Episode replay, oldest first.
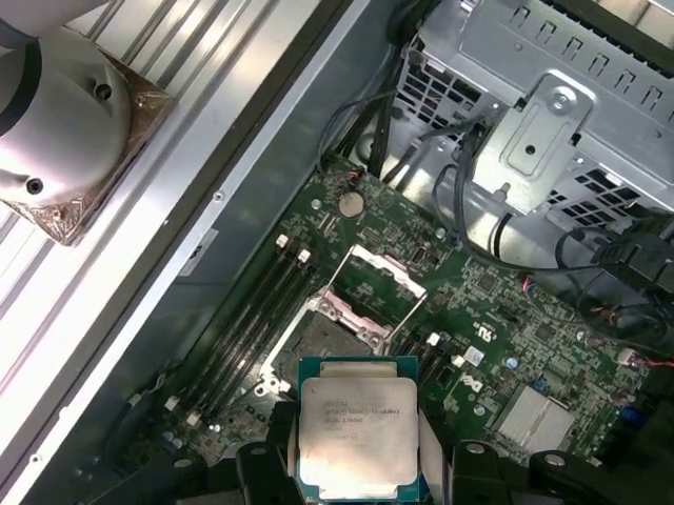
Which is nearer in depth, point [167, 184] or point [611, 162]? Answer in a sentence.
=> It's point [611, 162].
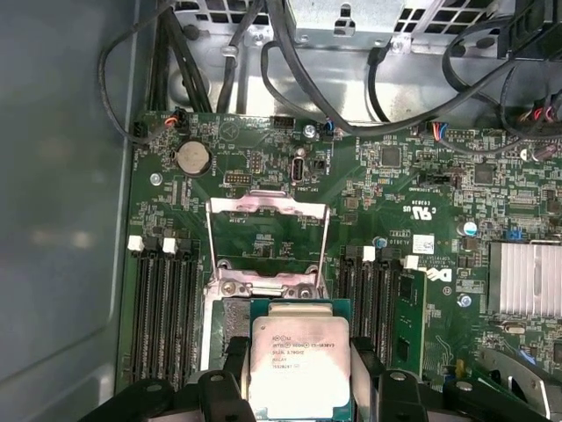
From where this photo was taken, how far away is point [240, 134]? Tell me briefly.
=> 0.219 m from the camera.
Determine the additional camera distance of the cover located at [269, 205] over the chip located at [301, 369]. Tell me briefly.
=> by 0.066 m
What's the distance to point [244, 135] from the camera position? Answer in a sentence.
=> Its depth is about 0.219 m.
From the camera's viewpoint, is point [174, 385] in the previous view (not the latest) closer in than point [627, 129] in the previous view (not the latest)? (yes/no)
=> No
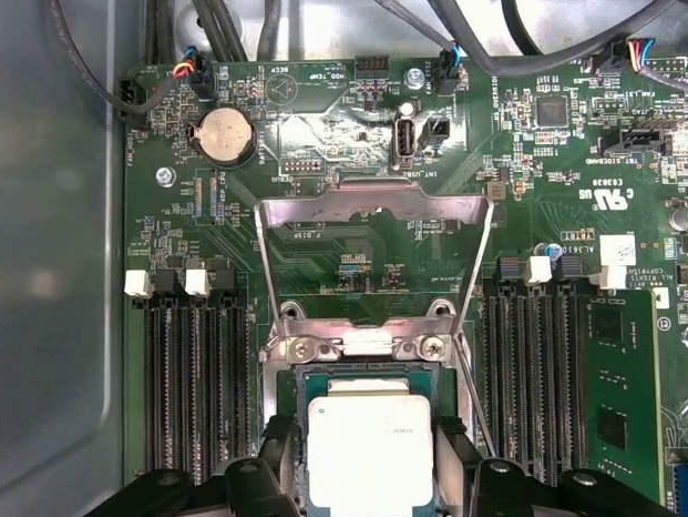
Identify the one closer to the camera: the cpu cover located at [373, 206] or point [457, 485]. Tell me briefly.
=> point [457, 485]
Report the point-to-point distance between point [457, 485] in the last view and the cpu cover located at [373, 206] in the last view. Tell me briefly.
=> Straight line: 0.094 m.
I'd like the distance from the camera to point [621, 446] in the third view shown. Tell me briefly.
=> Maybe 0.139 m.
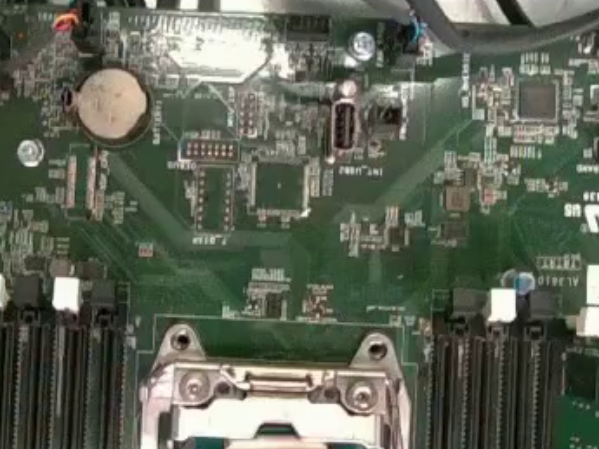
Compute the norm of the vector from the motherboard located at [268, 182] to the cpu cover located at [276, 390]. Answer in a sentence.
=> The distance is about 0.059 m.
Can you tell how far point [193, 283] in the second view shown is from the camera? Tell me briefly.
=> Somewhere near 0.213 m.
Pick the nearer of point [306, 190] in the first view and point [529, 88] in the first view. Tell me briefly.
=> Point [529, 88] in the first view, I think.
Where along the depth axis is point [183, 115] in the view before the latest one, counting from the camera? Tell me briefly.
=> Roughly 0.166 m from the viewpoint.
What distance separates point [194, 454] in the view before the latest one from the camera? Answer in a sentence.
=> It's about 0.157 m away.
